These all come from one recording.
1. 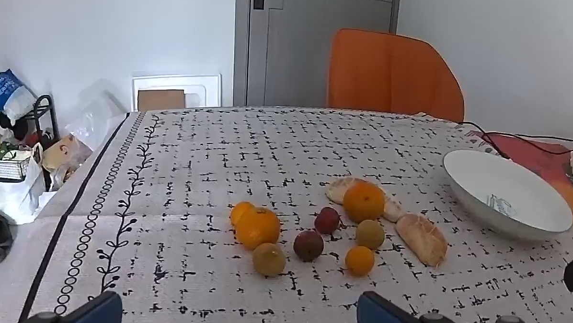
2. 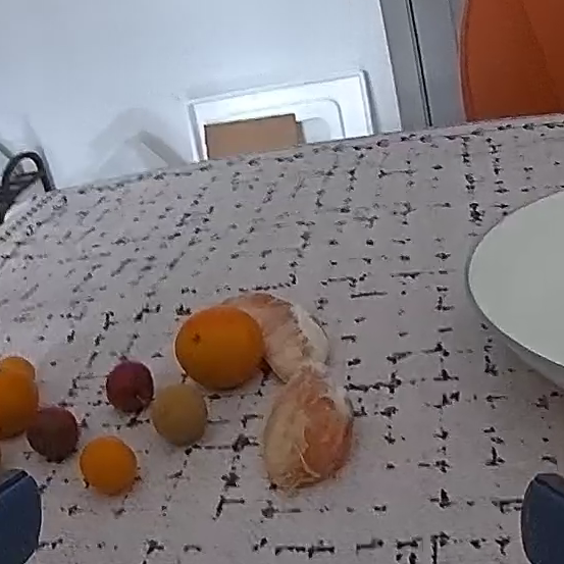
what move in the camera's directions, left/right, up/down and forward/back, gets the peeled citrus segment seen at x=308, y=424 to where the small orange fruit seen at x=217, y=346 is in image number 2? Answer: 4.1 cm to the left; 2.8 cm up; 5.3 cm forward
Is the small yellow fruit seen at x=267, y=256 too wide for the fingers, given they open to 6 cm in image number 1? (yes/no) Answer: No
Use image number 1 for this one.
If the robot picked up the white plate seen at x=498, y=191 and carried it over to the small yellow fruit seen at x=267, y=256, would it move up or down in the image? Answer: Down
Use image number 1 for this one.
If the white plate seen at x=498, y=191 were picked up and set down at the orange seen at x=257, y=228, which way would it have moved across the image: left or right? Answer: Left
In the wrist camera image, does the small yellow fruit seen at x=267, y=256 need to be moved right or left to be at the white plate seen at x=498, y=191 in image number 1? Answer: Right
